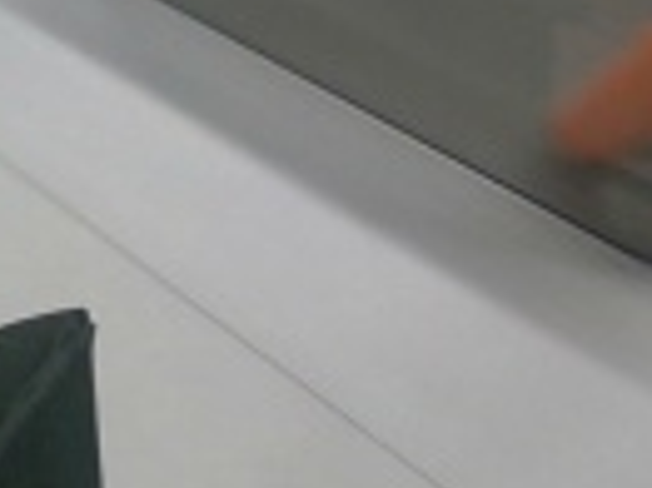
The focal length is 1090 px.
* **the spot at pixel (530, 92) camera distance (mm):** 266
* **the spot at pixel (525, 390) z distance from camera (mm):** 208
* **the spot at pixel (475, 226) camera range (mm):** 240
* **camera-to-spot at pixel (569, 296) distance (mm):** 223
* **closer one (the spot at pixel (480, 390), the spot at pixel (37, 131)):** spot at pixel (480, 390)
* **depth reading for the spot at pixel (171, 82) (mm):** 289
